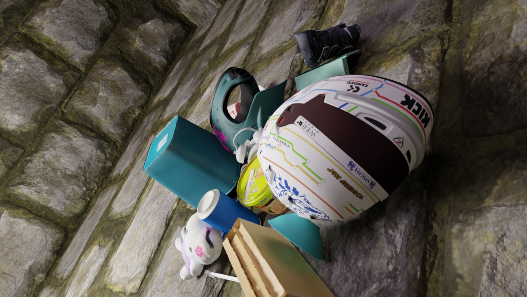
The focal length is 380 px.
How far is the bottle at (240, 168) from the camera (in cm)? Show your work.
Edges: (246, 160), (231, 197)
Actual size: about 11.9 cm
Apparent size = sqrt((246 - 231)^2 + (197 - 160)^2) = 40 px
Depth = focal length * actual size / apparent size = 380 * 11.9 / 40 = 113.0 cm
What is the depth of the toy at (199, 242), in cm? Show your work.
Edges: (219, 230), (181, 279)
Actual size: about 15.7 cm
Apparent size = sqrt((219 - 181)^2 + (279 - 230)^2) = 62 px
Depth = focal length * actual size / apparent size = 380 * 15.7 / 62 = 96.2 cm
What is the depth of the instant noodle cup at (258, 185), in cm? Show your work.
Edges: (251, 159), (283, 213)
Actual size: about 14.9 cm
Apparent size = sqrt((283 - 251)^2 + (213 - 159)^2) = 63 px
Depth = focal length * actual size / apparent size = 380 * 14.9 / 63 = 89.9 cm
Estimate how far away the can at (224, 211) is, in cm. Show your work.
Edges: (207, 192), (260, 224)
Actual size: about 15.0 cm
Apparent size = sqrt((260 - 207)^2 + (224 - 192)^2) = 62 px
Depth = focal length * actual size / apparent size = 380 * 15.0 / 62 = 91.9 cm
